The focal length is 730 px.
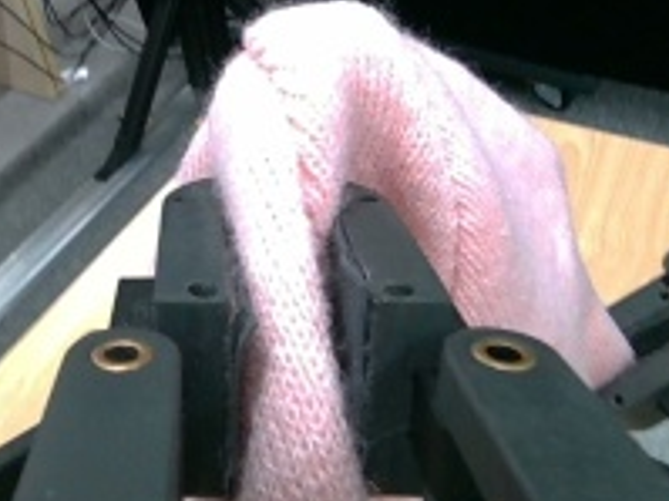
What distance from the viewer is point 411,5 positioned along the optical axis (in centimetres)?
149.1

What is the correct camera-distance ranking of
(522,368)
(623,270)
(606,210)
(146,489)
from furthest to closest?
(606,210)
(623,270)
(522,368)
(146,489)

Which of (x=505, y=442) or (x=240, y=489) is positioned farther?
(x=240, y=489)

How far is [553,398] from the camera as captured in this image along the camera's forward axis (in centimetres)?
7.1

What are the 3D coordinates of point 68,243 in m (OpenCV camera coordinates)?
(-0.488, -0.010, 1.283)

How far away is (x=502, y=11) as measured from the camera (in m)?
1.414

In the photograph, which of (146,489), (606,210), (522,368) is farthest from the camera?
(606,210)

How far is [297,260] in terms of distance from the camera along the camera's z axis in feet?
0.302

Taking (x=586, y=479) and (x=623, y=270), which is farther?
(x=623, y=270)

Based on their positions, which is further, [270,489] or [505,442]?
[270,489]

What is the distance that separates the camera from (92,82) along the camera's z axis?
1.618 meters

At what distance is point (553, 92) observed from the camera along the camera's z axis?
1514 mm

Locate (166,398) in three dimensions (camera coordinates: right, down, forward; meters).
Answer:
(-0.015, 0.013, 0.065)

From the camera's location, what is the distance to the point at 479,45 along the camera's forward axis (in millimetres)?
1493

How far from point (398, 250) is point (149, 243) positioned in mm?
421

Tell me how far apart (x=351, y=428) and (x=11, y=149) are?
1.561 m

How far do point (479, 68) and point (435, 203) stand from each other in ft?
4.843

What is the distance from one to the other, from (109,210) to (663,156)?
1.036 m

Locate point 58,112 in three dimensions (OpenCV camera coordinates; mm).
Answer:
(-618, -310, 1545)

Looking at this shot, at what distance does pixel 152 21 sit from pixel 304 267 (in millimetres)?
1377

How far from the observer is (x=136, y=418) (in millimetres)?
62

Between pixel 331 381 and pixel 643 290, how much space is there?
187mm

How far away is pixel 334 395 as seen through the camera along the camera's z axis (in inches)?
3.43
